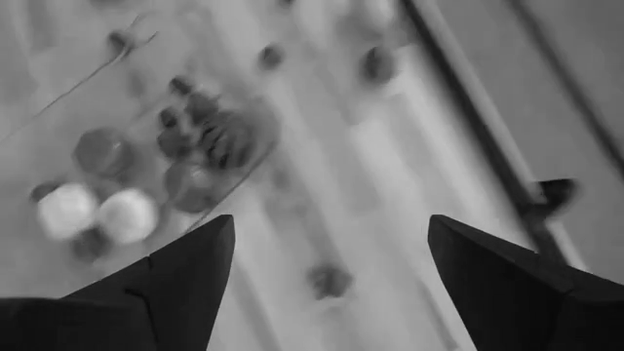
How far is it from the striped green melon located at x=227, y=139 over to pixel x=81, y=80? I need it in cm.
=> 21.0
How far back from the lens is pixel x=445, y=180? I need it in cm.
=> 38.4
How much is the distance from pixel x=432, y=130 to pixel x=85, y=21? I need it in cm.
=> 44.2
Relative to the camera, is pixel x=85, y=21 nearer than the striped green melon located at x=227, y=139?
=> No.
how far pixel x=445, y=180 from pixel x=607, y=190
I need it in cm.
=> 145.0
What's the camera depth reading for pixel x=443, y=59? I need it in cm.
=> 40.0
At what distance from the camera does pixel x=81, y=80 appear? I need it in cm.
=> 36.8
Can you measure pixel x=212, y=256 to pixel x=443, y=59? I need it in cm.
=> 40.6
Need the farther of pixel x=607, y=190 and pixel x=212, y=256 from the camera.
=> pixel x=607, y=190
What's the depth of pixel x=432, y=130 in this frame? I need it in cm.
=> 39.4
